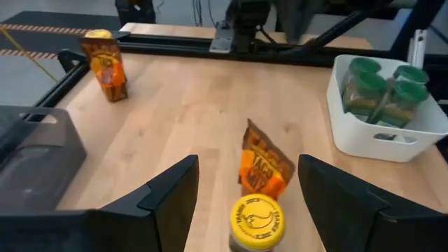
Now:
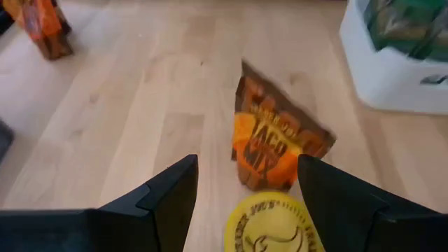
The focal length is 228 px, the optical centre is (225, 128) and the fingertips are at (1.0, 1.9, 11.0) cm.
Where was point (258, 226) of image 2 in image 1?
[249, 210]
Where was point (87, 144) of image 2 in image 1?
[136, 164]
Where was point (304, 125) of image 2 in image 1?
[281, 158]
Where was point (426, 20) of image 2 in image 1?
[377, 95]
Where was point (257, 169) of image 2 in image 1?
[255, 188]
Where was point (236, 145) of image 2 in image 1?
[241, 172]
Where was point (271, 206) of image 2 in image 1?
[258, 200]
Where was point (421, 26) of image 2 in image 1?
[372, 100]
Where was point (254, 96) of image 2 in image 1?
[254, 140]
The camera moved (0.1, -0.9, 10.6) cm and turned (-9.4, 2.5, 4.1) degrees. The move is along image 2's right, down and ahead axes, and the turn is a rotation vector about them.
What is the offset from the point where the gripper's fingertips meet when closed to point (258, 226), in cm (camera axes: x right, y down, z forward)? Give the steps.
Same point in image 1: (249, 210)
Lens distortion: small
With the camera's turn undone = (249, 210) rotated by (9.4, -2.5, -4.1) degrees = (242, 168)
Parallax in y = 168 - 226 = -58 px
Pixels from centre = 168 - 128 = 40 px
Depth = (focal length * move down - pixels from centre * move ahead) / parallax = (228 * (-0.9) - 40 * 10.6) / (-58) = (-205.2 - 424) / (-58) = -629.2 / (-58) = 10.8 cm
Right of the camera = (x - centre x) * depth / focal length = (258 - 225) * 10.8 / 228 = 1.6 cm
Down from the camera = (y - centre y) * depth / focal length = (226 - 128) * 10.8 / 228 = 4.6 cm
From the fingertips = (right, down, depth) - fingertips = (1.6, 4.6, 10.8) - (1.0, 1.9, 11.0) = (0.6, 2.7, -0.2) cm
Between the fingers? no
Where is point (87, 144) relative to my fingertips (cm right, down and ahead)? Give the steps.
Same point in image 1: (136, 164)
Lens distortion: small
With the camera's turn undone = (136, 164) rotated by (9.4, -2.5, -4.1) degrees = (127, 133)
Parallax in x = 127 - 87 = 40 px
Pixels from centre = 127 - 225 = -98 px
Depth = (focal length * move right - pixels from centre * move ahead) / parallax = (228 * 0.1 - (-98) * 10.6) / 40 = (22.8 - (-1038.8)) / 40 = 1061.6 / 40 = 26.5 cm
Right of the camera ≈ -16.3 cm
Down from the camera ≈ 1.9 cm
From the fingertips = (right, down, depth) - fingertips = (-16.3, 1.9, 26.5) - (1.0, 1.9, 11.0) = (-17.3, 0.0, 15.5) cm
Between the fingers? no
